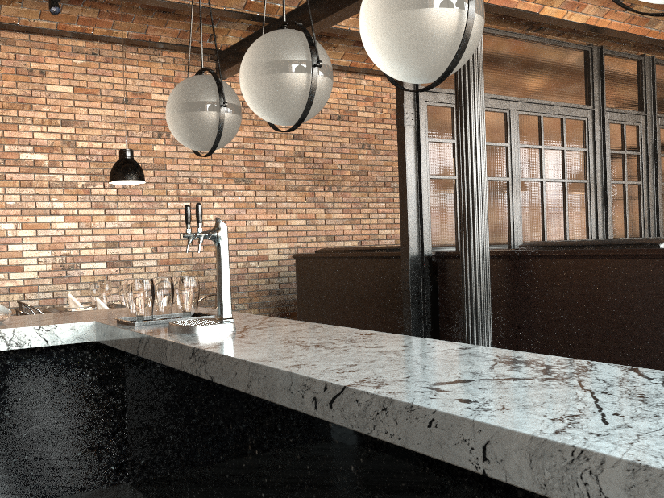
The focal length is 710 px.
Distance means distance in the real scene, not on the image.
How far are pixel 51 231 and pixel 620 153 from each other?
587 cm

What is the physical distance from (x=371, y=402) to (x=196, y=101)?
1825 millimetres

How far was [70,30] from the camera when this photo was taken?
715cm

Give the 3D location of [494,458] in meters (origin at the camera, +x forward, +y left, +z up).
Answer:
(1.32, -0.30, -0.38)

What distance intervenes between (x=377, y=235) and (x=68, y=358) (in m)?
6.49

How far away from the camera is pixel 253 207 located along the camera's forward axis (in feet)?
28.6

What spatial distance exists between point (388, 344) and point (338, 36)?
666 centimetres

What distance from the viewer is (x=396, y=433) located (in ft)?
5.10

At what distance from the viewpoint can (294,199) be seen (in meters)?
9.03

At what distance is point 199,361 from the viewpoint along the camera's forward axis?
2.44m

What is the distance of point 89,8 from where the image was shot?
6.98 meters

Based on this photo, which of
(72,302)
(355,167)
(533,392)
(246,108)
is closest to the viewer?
(533,392)

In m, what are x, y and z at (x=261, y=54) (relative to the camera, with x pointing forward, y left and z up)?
(2.44, 0.24, 0.67)

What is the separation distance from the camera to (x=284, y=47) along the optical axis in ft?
7.95

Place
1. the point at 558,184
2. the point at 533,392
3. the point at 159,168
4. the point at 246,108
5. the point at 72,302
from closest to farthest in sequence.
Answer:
the point at 533,392 → the point at 72,302 → the point at 558,184 → the point at 159,168 → the point at 246,108

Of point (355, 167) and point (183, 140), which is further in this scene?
point (355, 167)

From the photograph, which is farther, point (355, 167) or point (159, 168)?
point (355, 167)

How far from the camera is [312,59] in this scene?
2.41 metres

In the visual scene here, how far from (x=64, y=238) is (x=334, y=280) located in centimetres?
292

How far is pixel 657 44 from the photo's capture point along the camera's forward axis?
8.64m

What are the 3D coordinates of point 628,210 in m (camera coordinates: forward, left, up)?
(7.32, -2.98, 0.39)

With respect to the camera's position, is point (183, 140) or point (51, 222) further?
point (51, 222)

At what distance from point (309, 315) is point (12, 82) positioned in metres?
3.86
